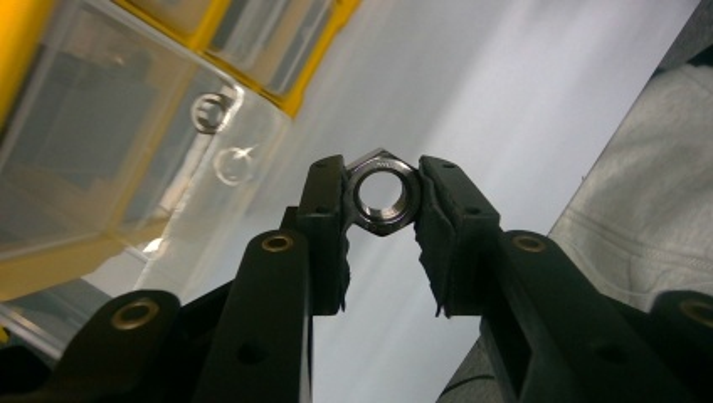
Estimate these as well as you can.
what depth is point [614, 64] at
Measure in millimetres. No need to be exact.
383 mm

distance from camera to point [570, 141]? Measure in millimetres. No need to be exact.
392 mm

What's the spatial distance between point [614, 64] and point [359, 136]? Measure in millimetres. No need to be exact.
281 mm

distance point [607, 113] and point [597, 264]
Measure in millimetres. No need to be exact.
165 mm

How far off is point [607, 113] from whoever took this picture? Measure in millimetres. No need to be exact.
387 mm

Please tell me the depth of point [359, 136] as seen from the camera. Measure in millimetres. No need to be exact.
411 mm

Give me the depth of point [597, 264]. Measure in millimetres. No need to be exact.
401 mm

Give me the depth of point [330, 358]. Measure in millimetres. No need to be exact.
431 mm

